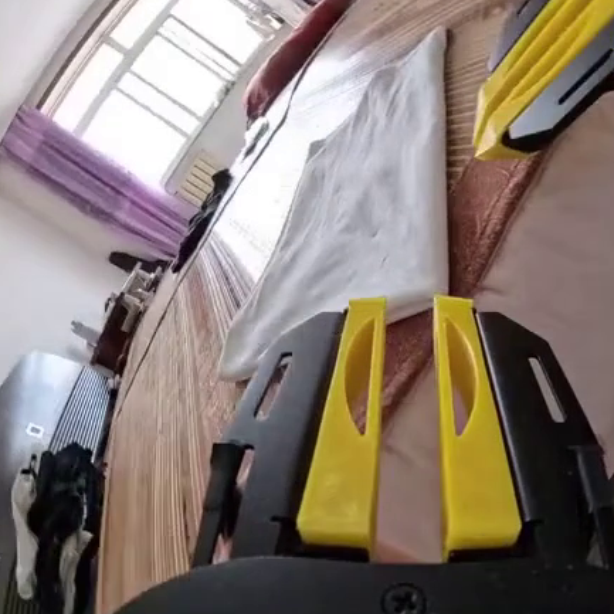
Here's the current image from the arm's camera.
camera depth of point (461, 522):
6.1 cm
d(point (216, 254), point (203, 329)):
35.5 cm
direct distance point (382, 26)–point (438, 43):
53.3 cm
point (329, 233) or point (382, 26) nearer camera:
point (329, 233)
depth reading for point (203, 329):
92.2 cm
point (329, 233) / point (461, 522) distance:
45.9 cm
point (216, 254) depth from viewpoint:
120.8 cm
